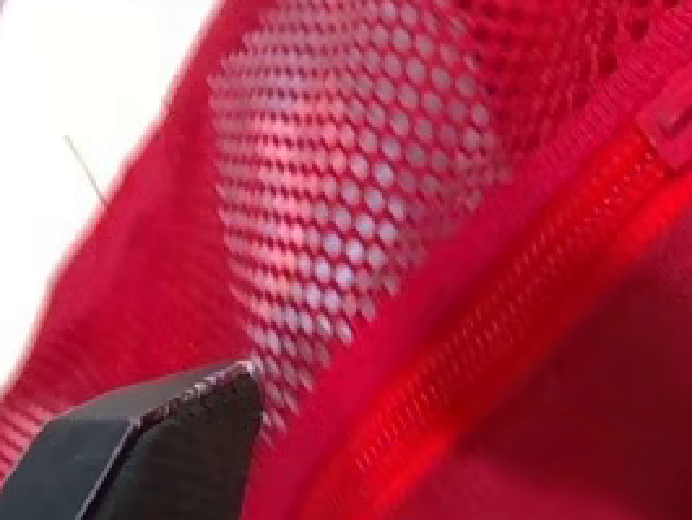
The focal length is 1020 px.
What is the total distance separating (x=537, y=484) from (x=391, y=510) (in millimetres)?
28

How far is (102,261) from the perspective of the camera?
23.9cm

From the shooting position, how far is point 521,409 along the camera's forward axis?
10.8 cm

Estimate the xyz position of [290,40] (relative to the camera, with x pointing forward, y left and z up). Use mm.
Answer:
(170, 8, 36)

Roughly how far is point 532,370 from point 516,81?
0.038 meters

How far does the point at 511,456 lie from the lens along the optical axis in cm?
11.0

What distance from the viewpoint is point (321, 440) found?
14.3 centimetres

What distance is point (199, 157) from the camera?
0.189 meters

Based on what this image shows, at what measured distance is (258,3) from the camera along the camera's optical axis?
18.1cm

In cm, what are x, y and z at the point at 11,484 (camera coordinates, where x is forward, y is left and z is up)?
(7.2, 2.3, -1.6)

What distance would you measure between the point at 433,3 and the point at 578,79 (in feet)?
0.109

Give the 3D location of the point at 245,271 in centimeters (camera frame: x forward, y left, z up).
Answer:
(16.5, 1.5, -0.2)

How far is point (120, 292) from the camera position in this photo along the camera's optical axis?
21.6cm

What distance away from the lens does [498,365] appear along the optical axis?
0.362 feet

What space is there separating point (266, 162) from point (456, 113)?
4.3 centimetres

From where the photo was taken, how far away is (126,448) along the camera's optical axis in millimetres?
75

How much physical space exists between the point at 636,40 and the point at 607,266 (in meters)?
0.026
